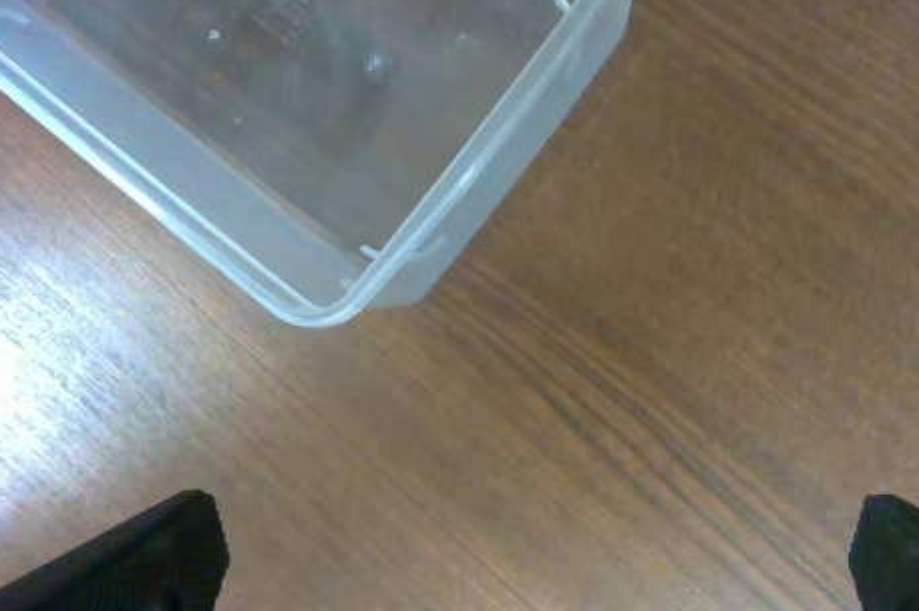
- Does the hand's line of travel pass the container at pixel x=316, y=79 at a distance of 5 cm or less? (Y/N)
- N
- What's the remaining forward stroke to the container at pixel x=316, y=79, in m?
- About 0.252 m, forward only.
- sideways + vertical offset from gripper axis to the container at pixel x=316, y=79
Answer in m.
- Move the gripper 0.104 m left and 0.032 m up.
